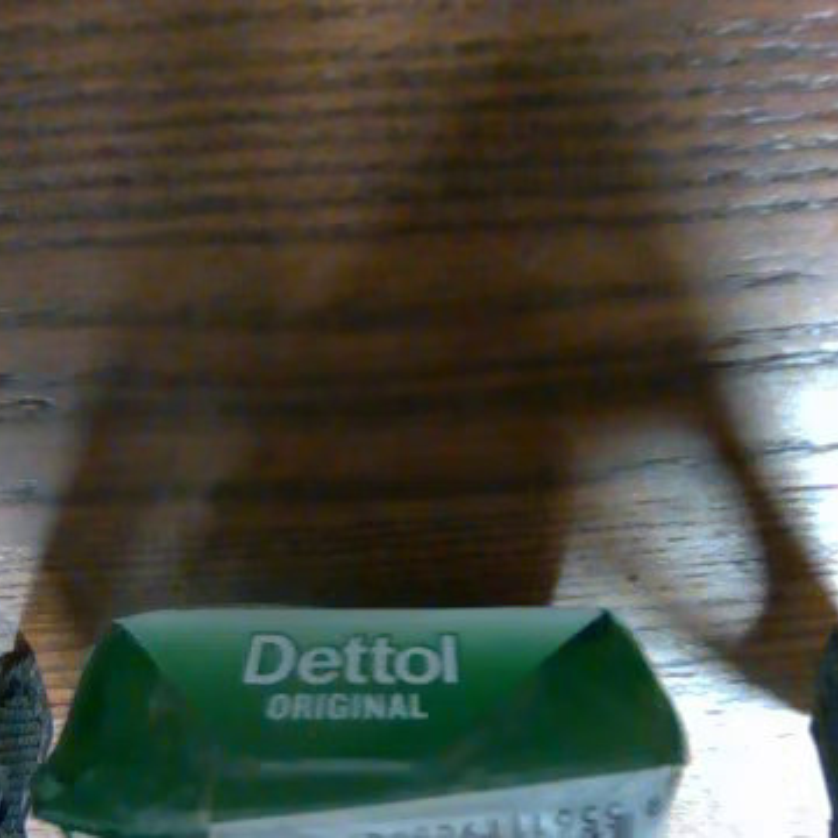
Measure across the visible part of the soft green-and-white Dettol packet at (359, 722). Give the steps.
Real size: about 5.7 cm
Edges: (68, 722), (678, 722)
Size in the image = 678 - 68 = 610 px
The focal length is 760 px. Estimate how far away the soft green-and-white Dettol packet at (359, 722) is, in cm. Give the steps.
Distance from the camera = focal length * real size / size in the image = 760 * 5.7 / 610 = 7.1 cm
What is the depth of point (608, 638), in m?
0.078
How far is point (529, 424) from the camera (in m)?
0.081
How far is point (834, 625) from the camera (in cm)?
9.4
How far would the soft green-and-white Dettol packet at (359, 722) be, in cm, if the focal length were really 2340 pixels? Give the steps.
Distance from the camera = focal length * real size / size in the image = 2340 * 5.7 / 610 = 21.9 cm
